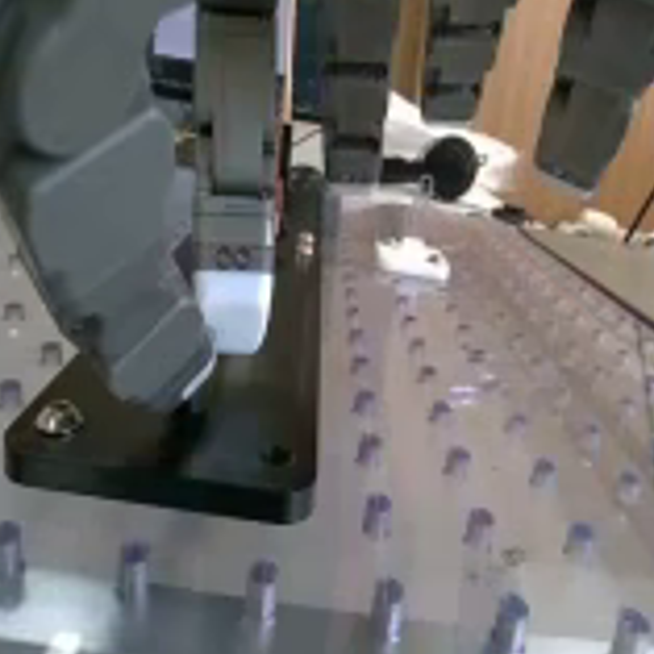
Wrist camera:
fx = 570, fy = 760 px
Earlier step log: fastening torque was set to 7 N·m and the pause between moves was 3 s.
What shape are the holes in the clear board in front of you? Round
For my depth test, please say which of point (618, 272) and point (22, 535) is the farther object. Point (618, 272).
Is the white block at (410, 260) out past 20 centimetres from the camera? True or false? True.
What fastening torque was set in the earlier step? 7 N·m
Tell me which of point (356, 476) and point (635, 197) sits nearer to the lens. Point (356, 476).
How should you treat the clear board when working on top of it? Press gently to avoid scratching it
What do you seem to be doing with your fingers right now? Reaching down to a black plate on a perforated board
